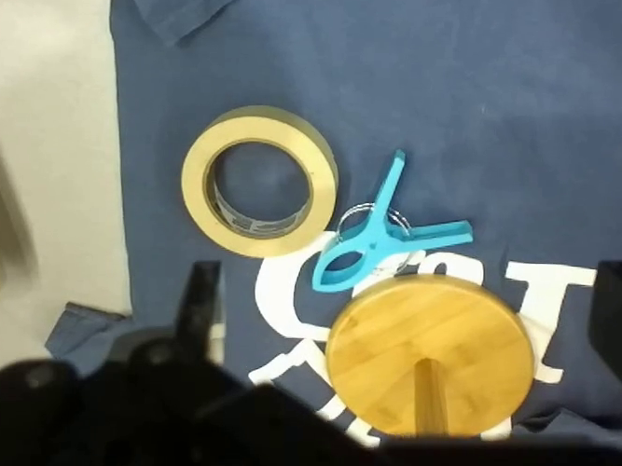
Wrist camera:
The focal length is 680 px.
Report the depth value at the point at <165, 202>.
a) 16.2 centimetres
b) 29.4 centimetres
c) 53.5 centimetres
c
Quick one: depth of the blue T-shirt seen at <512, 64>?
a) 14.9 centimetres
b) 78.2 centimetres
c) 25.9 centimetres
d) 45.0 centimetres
d
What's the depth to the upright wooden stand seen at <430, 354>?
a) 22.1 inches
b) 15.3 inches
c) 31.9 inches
a
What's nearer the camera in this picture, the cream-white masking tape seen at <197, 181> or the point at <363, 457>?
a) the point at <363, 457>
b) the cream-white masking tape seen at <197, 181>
a
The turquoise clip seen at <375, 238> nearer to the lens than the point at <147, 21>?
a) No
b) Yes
a
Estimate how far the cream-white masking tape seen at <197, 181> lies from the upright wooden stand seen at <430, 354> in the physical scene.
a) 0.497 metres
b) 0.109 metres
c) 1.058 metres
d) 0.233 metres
d
